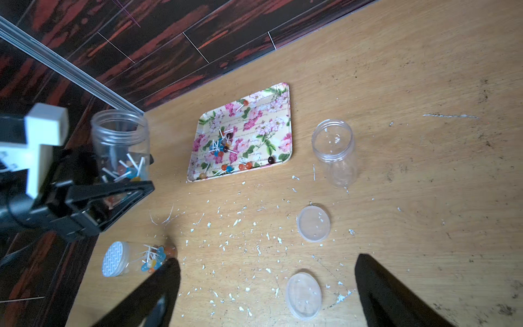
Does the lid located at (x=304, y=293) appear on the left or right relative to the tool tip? right
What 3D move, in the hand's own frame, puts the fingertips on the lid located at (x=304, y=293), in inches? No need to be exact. right 2in, then down 8in, then forward 4in
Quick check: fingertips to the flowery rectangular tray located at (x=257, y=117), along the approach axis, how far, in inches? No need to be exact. 16in
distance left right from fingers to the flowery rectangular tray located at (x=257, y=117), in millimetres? left 24mm
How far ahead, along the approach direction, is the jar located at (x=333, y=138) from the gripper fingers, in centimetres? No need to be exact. 17cm
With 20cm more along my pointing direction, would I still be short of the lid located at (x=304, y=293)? no
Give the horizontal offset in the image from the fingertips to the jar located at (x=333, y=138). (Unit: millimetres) right 87mm
